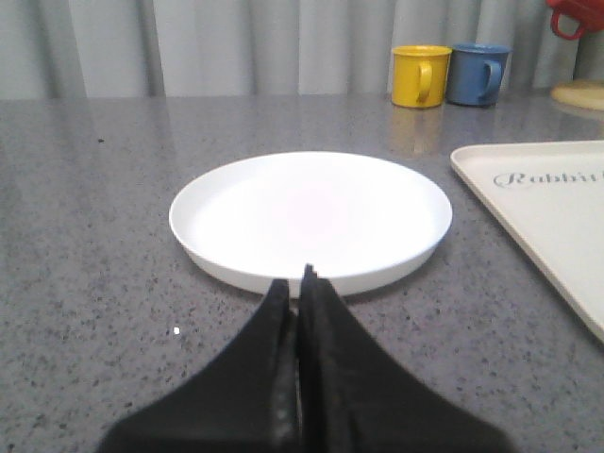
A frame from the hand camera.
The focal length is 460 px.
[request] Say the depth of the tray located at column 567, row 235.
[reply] approx. 0.292 metres
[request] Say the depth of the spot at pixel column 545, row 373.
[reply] approx. 0.194 metres
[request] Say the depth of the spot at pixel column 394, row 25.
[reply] approx. 0.663 metres
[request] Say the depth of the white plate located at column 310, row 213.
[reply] approx. 0.334 metres
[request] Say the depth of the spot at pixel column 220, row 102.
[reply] approx. 0.662 metres
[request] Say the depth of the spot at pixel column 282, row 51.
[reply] approx. 0.682 metres
